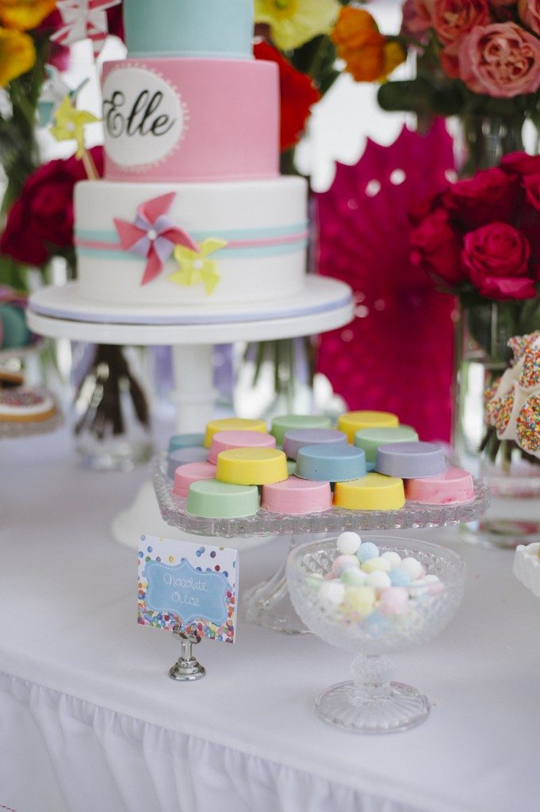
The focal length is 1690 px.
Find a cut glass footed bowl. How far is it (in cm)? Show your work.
Position in the image: (374, 633)
Edge pixels: (368, 732), (382, 537)
Size in the image = sqrt((382 - 368)^2 + (732 - 537)^2) = 196 px
Physical size: about 13.1 cm
Depth = focal length * physical size / size in the image = 1690 * 13.1 / 196 = 113.0 cm
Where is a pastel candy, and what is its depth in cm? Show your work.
Position in the image: (442, 488)
Edge pixels: (405, 492), (473, 484)
Size in the image = sqrt((473 - 405)^2 + (492 - 484)^2) = 68 px
Physical size: about 5.0 cm
Depth = focal length * physical size / size in the image = 1690 * 5.0 / 68 = 124.3 cm
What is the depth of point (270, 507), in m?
1.217
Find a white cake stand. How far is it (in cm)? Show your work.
Position in the image: (188, 354)
Edge pixels: (41, 335), (348, 291)
Size in the image = sqrt((348 - 41)^2 + (335 - 291)^2) = 310 px
Physical size: about 25.9 cm
Depth = focal length * physical size / size in the image = 1690 * 25.9 / 310 = 141.2 cm
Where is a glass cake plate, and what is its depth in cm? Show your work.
Position in the image: (312, 520)
Edge pixels: (162, 513), (480, 515)
Size in the image = sqrt((480 - 162)^2 + (515 - 513)^2) = 318 px
Physical size: about 22.8 cm
Depth = focal length * physical size / size in the image = 1690 * 22.8 / 318 = 121.2 cm
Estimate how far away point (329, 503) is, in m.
1.222
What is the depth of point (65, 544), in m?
1.513
